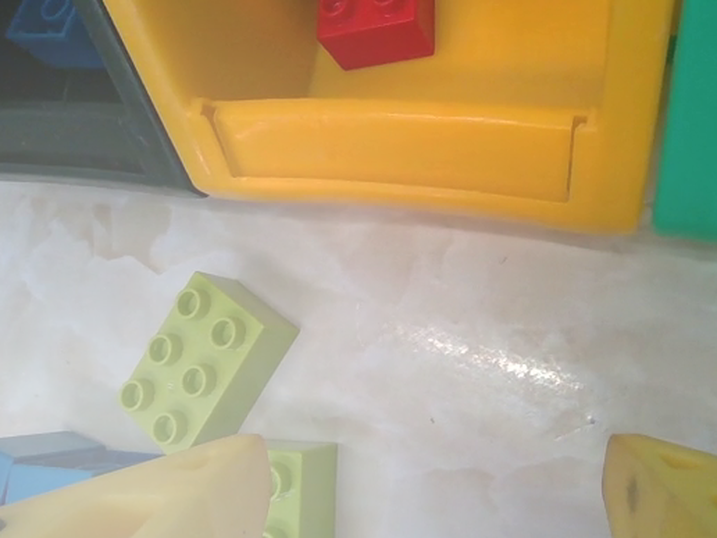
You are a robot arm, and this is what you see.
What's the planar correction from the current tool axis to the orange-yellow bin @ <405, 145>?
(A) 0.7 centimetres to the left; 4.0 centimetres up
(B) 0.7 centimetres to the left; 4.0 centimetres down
(A)

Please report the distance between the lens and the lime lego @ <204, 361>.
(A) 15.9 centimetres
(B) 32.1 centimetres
(A)

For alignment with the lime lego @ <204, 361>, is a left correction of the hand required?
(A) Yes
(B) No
(A)

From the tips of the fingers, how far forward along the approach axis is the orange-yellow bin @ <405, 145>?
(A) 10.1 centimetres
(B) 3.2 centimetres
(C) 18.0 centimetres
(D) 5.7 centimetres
(D)

